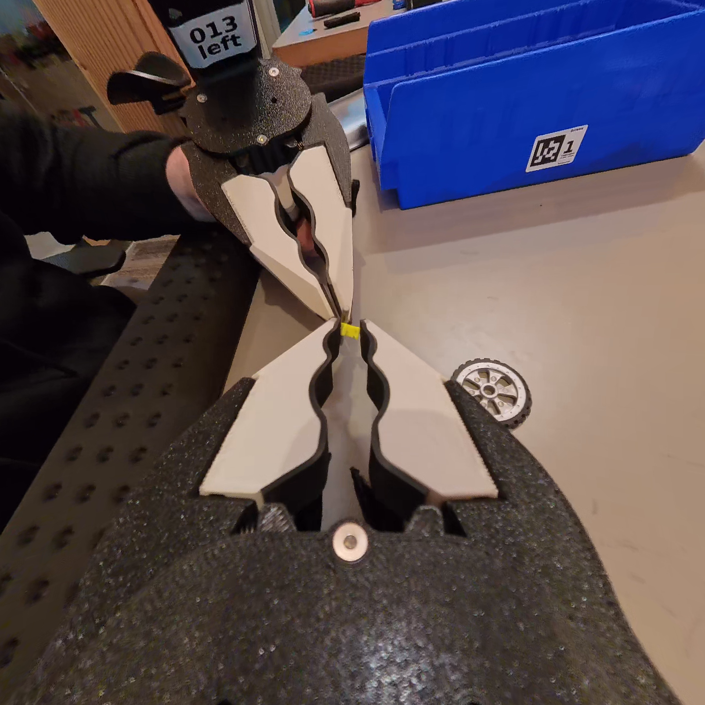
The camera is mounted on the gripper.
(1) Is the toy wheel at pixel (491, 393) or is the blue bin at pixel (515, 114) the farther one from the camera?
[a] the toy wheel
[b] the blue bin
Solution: [b]
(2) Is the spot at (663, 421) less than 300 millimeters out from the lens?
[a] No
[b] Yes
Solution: [b]
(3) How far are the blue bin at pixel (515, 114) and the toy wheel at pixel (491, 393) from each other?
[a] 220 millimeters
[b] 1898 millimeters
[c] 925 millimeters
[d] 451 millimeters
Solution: [a]
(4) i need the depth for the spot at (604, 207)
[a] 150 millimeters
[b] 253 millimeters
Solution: [b]
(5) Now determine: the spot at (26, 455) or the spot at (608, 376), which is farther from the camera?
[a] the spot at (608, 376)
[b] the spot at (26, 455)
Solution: [b]
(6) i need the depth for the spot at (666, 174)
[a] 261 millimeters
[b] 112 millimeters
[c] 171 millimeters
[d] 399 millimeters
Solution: [a]
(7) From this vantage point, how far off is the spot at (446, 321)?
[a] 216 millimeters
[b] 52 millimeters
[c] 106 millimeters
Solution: [a]
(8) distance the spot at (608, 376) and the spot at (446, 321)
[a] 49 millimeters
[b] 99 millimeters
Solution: [b]
